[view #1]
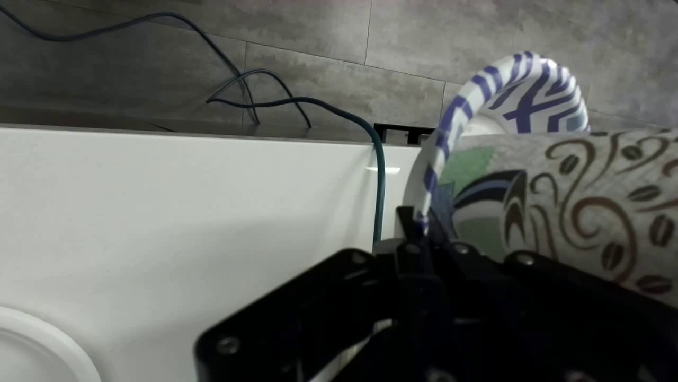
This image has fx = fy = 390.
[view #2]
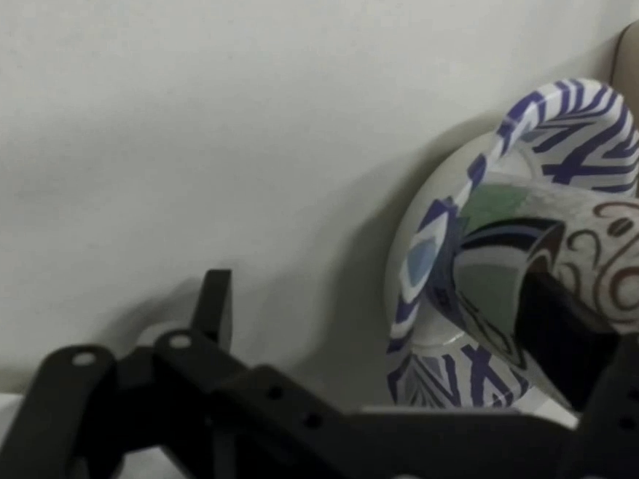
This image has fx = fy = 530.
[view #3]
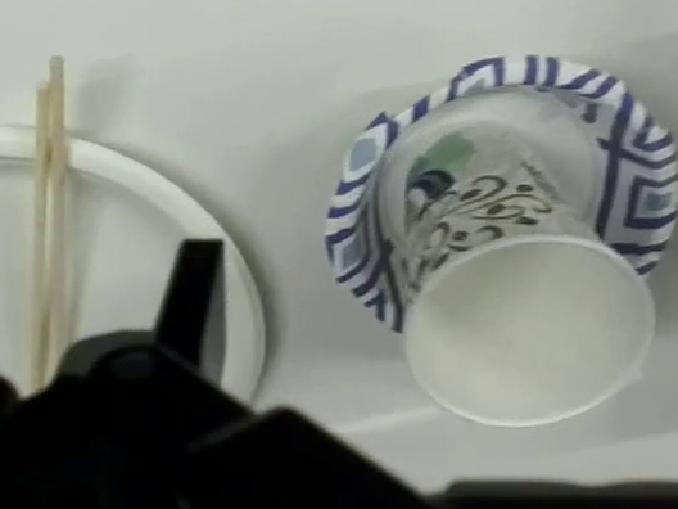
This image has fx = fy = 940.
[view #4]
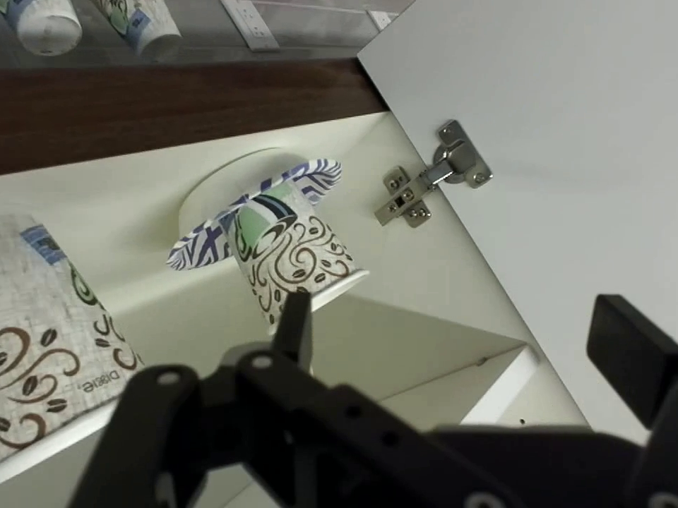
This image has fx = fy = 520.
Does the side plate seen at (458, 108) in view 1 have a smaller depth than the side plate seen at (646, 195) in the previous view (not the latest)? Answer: yes
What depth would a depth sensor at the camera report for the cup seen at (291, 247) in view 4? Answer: around 354 millimeters
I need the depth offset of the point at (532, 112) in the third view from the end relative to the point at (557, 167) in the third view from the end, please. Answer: around -60 millimeters
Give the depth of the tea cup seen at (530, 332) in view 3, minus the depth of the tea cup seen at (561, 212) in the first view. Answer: 216 millimeters
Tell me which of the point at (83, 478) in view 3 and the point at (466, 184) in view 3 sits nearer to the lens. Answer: the point at (83, 478) in view 3
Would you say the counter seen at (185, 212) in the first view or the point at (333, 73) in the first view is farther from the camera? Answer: the point at (333, 73) in the first view
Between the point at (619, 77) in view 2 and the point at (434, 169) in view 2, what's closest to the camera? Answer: the point at (434, 169) in view 2
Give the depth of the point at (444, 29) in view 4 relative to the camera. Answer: around 402 millimeters
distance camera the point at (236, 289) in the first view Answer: around 376 millimeters
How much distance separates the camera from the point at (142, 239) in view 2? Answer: around 145 millimeters
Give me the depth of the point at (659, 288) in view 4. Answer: around 355 millimeters
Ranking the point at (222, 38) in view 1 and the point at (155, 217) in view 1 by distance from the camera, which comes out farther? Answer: the point at (222, 38) in view 1
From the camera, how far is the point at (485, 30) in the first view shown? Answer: around 1730 millimeters
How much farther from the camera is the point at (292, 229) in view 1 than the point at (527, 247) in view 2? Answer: 229 millimeters
